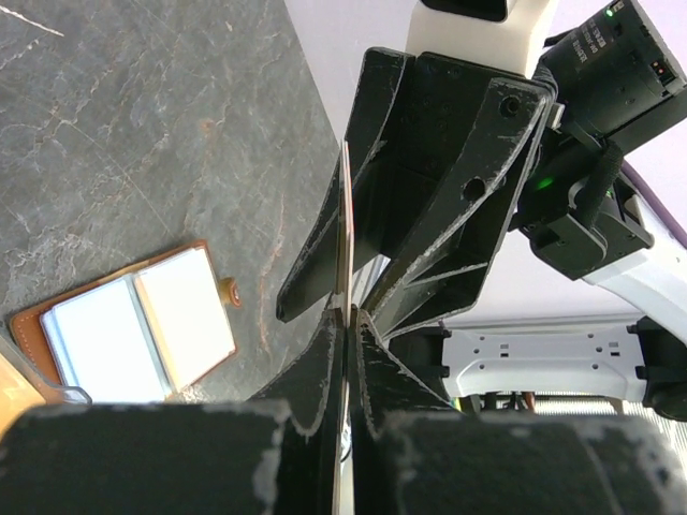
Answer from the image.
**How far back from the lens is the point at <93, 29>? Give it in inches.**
12.8 in

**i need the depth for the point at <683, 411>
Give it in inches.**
16.4 in

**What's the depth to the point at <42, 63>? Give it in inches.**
11.4 in

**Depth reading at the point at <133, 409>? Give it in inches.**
1.3 in

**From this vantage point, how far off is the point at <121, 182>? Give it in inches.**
13.1 in

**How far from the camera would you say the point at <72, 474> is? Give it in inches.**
1.2 in

